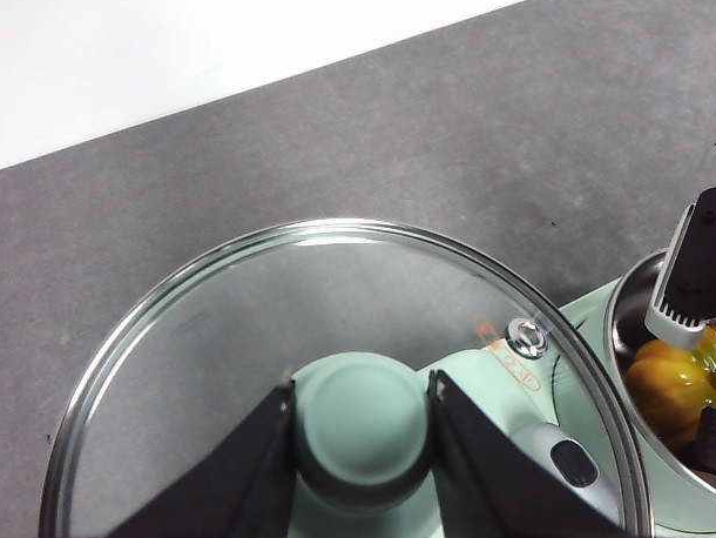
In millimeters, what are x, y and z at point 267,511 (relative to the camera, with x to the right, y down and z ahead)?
(-16, 42, 93)

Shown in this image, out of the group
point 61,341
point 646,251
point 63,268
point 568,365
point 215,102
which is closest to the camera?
point 568,365

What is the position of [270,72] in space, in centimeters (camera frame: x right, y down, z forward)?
(-9.3, -21.0, 57.0)

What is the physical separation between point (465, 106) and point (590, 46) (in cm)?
19.2

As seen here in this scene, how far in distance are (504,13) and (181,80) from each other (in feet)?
1.320

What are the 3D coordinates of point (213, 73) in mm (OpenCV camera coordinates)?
(-145, -196, 535)

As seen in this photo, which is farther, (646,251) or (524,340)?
(646,251)

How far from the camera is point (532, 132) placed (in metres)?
0.561

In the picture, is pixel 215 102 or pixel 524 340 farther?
pixel 215 102

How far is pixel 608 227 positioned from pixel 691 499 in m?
0.286

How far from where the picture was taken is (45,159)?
51.9 centimetres

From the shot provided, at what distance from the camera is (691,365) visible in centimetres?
29.5

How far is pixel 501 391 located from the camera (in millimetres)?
162

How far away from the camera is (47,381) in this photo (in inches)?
16.22

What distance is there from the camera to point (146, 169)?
51.7 cm

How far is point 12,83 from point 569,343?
1.580 feet

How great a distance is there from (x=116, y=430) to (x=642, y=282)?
0.942ft

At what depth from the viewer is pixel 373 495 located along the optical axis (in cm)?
10.0

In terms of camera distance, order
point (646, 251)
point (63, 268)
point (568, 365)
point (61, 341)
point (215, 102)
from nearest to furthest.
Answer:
point (568, 365), point (61, 341), point (63, 268), point (646, 251), point (215, 102)

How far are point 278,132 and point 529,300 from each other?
43.0cm

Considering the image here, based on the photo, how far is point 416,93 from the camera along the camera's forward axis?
58.7 centimetres

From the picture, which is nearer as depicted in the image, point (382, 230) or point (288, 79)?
point (382, 230)

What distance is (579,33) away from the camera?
646 mm
